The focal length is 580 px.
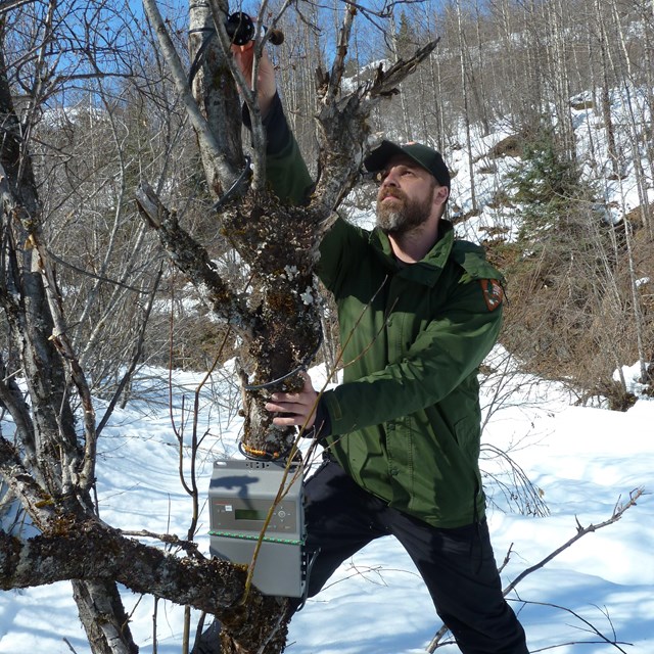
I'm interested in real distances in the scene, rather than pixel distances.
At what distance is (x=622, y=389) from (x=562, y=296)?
219 cm

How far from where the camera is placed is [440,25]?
822 inches

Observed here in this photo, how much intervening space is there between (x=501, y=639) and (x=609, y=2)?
1894cm

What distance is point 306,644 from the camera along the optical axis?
263 centimetres

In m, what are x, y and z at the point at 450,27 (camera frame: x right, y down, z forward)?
(4.81, -11.71, 22.61)

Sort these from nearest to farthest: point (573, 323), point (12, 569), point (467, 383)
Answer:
point (12, 569), point (467, 383), point (573, 323)

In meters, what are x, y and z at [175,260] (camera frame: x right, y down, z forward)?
(-0.38, -0.17, 1.47)

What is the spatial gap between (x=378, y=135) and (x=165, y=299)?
7215mm

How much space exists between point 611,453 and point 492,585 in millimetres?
5064

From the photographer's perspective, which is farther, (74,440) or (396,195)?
(396,195)

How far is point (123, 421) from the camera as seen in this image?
800 centimetres

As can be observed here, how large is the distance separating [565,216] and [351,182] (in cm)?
1306

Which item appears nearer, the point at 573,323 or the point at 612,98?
the point at 573,323

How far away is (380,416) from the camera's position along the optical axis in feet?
5.37

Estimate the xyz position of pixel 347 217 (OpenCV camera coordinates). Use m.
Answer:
(0.41, -2.13, 11.24)

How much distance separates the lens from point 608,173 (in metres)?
16.6

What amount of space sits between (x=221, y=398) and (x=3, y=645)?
4.60 m

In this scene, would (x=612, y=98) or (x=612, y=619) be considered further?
(x=612, y=98)

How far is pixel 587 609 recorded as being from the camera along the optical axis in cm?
301

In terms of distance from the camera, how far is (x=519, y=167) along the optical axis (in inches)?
594

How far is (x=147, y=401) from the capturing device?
8.11m

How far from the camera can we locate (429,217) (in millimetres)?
2260

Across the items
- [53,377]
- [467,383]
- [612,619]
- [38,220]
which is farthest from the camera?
[612,619]
